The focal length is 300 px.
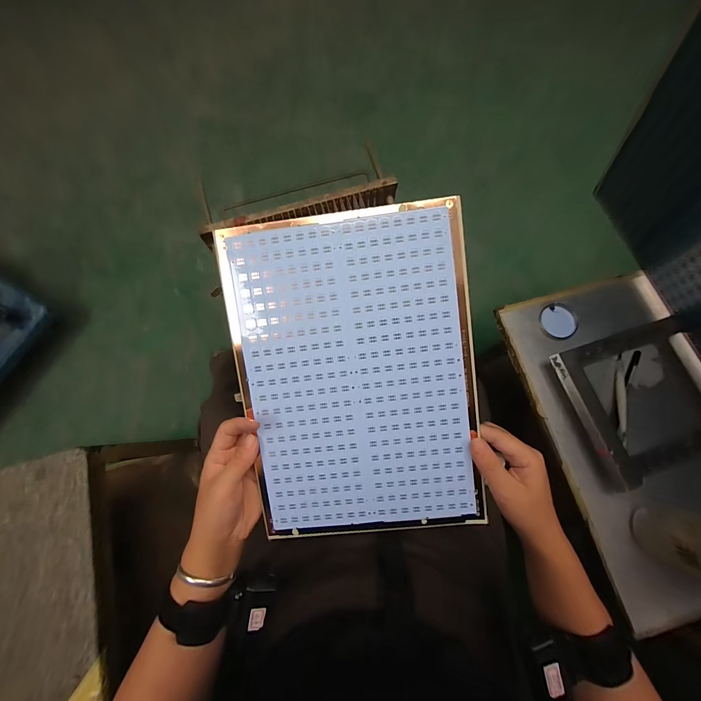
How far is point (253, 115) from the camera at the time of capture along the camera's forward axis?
122.9 centimetres

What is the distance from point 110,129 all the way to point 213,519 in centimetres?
153.6

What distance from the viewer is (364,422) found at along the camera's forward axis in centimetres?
29.9

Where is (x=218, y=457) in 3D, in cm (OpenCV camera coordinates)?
(-13.0, 10.6, 29.8)

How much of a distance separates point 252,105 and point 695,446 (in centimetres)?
165.4

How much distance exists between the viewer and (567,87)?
1.14m

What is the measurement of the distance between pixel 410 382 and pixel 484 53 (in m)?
1.68

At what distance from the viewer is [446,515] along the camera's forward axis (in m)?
0.31

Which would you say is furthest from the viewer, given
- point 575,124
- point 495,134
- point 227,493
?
point 495,134

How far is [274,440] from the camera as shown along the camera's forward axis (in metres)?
0.31

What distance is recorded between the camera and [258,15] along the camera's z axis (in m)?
1.30

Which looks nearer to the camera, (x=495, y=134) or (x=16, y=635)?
(x=16, y=635)

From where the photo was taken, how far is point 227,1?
131.6 cm

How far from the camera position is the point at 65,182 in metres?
1.14

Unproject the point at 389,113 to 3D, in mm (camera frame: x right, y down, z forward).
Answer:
(164, -994, 1264)

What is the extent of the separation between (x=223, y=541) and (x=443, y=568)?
0.32m

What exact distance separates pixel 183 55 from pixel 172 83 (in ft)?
0.48

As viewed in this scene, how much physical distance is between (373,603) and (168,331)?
3.415ft

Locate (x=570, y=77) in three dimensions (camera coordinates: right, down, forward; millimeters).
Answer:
(833, -1032, 1139)

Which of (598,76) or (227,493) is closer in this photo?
(227,493)

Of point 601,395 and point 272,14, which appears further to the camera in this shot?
point 272,14

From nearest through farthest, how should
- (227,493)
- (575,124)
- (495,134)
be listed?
(227,493)
(575,124)
(495,134)

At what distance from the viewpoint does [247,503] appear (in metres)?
0.31
